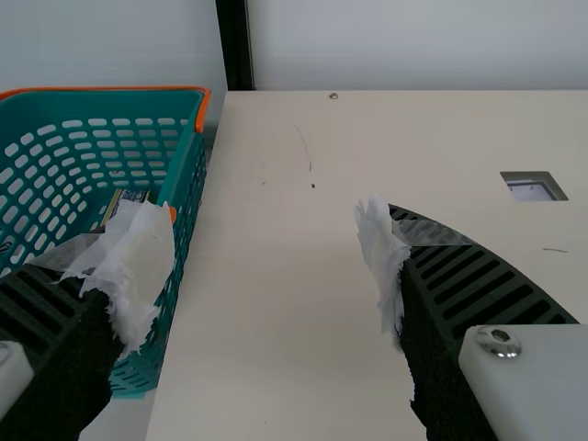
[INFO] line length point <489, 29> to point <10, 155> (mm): 722
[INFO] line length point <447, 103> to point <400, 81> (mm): 105
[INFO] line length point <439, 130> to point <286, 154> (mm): 223
